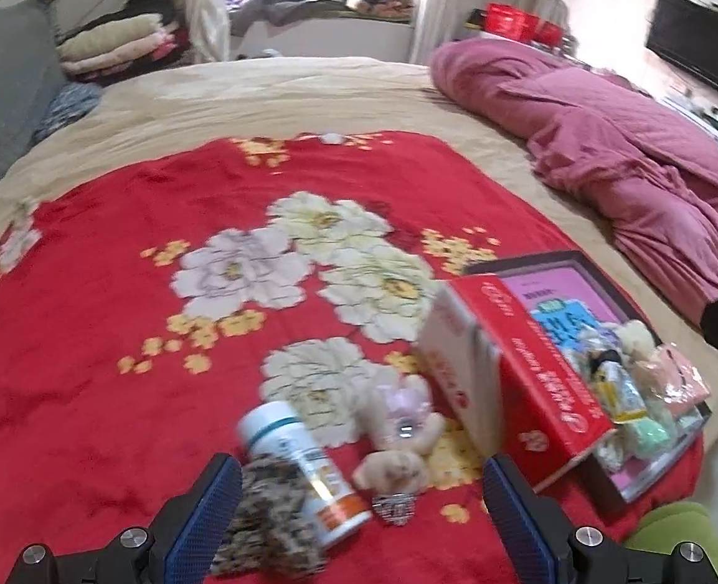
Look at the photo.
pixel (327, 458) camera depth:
276 millimetres
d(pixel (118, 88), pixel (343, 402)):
1596 millimetres
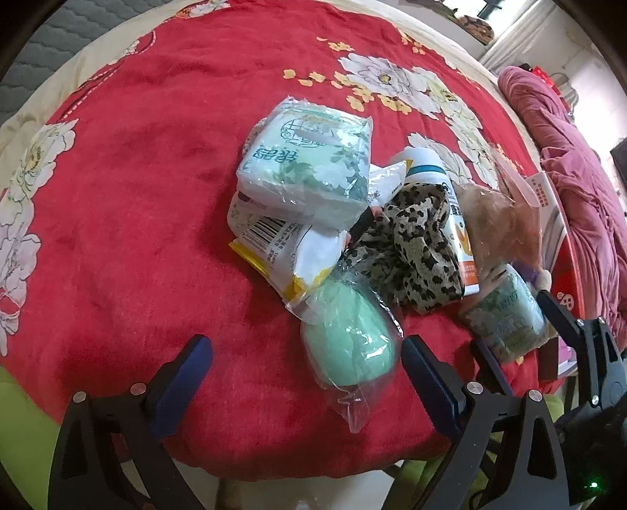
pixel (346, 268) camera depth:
127 millimetres
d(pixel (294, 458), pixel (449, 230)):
162 millimetres
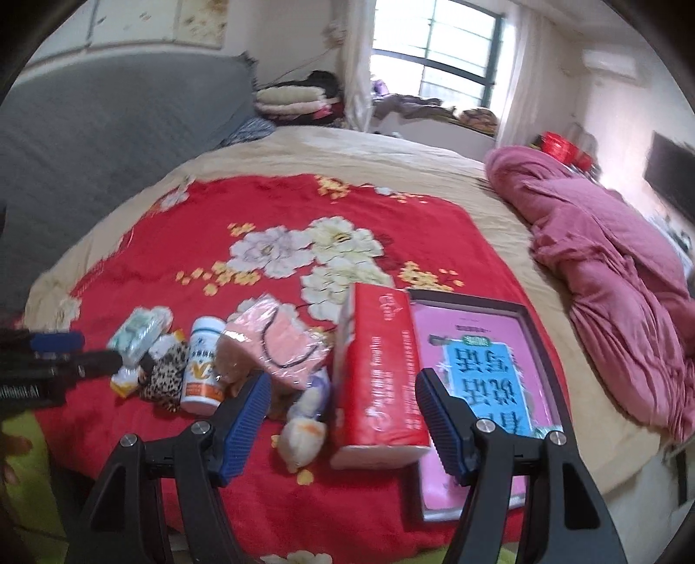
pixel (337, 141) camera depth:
1237 millimetres
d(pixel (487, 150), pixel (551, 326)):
2956 millimetres
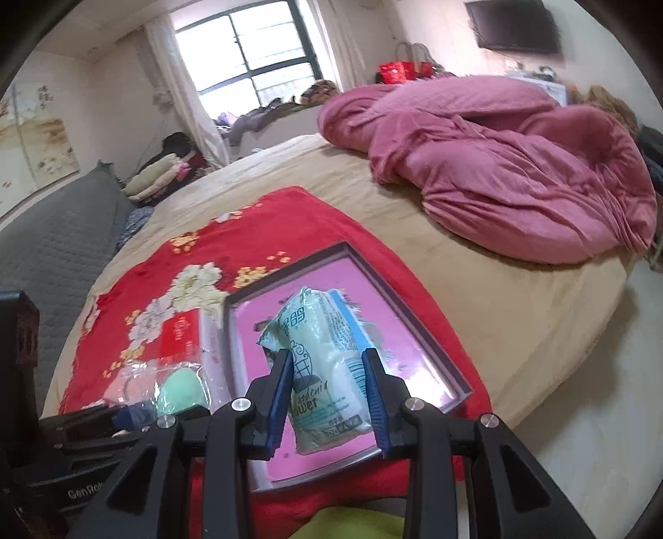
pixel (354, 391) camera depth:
102 millimetres
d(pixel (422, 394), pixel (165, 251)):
750 millimetres
